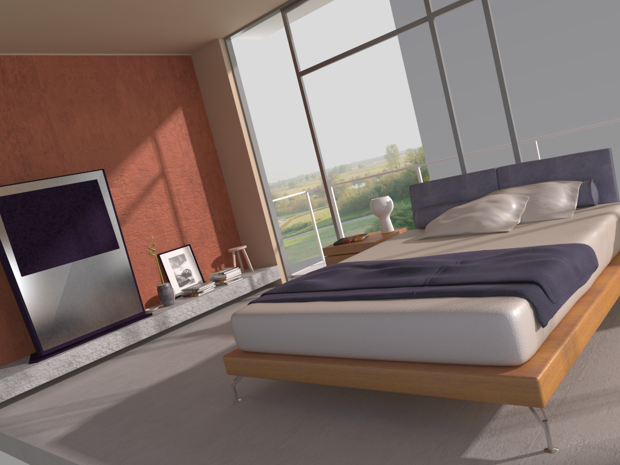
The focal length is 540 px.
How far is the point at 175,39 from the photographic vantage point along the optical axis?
6183 millimetres

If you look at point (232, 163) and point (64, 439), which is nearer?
point (64, 439)

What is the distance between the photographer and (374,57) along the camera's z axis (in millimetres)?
23974

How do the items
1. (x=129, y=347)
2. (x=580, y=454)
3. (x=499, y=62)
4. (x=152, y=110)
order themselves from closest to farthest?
1. (x=580, y=454)
2. (x=499, y=62)
3. (x=129, y=347)
4. (x=152, y=110)

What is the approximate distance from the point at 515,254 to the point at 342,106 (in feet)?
71.6

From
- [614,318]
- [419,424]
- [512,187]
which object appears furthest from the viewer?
[512,187]

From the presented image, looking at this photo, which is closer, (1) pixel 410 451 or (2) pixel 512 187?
(1) pixel 410 451

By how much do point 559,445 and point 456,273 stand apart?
0.93 meters

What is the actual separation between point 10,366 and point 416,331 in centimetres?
405

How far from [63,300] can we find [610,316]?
4.44 metres

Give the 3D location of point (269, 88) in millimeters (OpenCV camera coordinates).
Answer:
(-1778, -6257, 23361)

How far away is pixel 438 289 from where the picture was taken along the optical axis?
2.57 metres

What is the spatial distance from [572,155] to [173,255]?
14.4 feet

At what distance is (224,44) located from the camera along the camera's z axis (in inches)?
260

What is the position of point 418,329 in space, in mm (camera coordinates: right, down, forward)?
(488, 433, 2409)

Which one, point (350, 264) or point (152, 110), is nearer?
point (350, 264)

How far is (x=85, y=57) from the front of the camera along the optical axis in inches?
232

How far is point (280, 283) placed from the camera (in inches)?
271

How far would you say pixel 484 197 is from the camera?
4.12m

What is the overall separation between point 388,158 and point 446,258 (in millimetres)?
21618

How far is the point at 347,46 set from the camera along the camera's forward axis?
23759 millimetres

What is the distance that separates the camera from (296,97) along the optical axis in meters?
23.6

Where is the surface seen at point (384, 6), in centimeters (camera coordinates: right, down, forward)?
(330, -1007, 2390)
